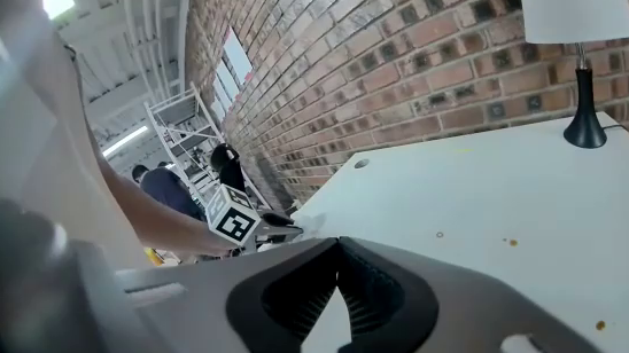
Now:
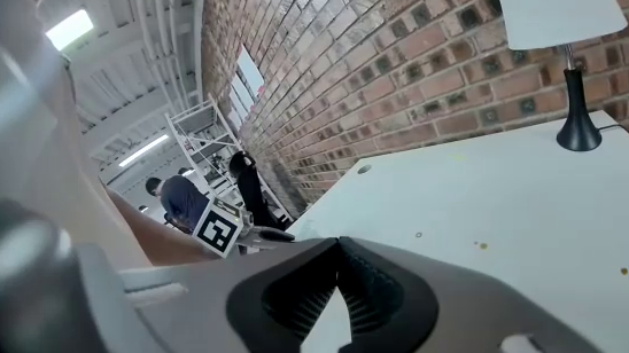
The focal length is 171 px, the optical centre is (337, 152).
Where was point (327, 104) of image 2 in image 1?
[322, 93]
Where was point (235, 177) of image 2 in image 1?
[217, 171]
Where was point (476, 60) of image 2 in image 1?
[488, 53]
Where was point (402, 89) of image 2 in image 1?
[407, 79]
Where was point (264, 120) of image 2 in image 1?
[250, 111]
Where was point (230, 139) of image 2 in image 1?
[212, 131]
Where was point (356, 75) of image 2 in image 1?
[357, 61]
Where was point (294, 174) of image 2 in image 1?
[280, 169]
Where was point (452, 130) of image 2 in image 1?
[457, 124]
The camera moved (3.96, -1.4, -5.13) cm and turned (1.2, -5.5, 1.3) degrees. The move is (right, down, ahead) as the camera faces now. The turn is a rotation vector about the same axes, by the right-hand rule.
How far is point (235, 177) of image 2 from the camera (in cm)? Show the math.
Same point in image 1: (217, 171)
Lens distortion: too large to triangulate
Depth ≈ 111.2 cm
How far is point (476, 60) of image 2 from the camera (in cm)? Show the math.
Same point in image 1: (488, 53)
Lens distortion: too large to triangulate
Depth ≈ 31.0 cm
